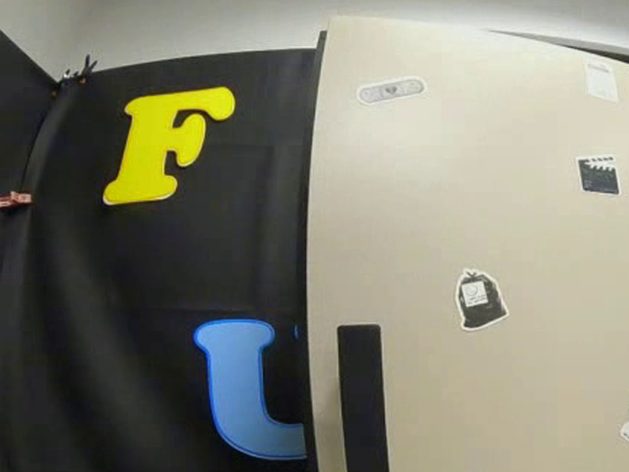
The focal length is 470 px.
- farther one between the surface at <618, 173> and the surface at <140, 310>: surface at <140, 310>
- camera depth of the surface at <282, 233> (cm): 93
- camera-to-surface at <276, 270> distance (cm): 90
